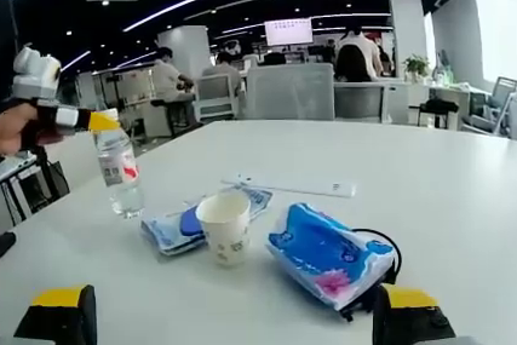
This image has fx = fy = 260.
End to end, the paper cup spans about 101 mm.
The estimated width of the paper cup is 61 mm.
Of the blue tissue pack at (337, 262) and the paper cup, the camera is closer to the blue tissue pack.
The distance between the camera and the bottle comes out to 360 mm.
